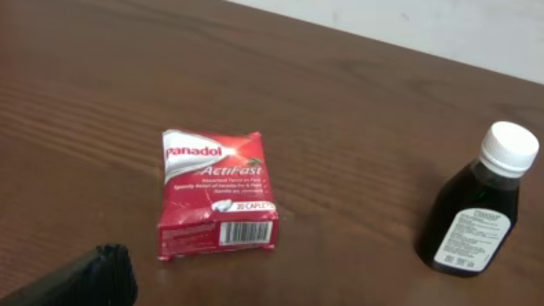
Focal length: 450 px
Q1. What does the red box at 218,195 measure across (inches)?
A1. Around 2.6 in, I'd say.

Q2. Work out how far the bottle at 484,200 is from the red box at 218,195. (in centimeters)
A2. That's roughly 16.2 cm.

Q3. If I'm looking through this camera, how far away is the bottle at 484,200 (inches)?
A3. Roughly 10.6 in.

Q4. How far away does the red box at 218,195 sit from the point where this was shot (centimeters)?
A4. Approximately 27.3 cm.

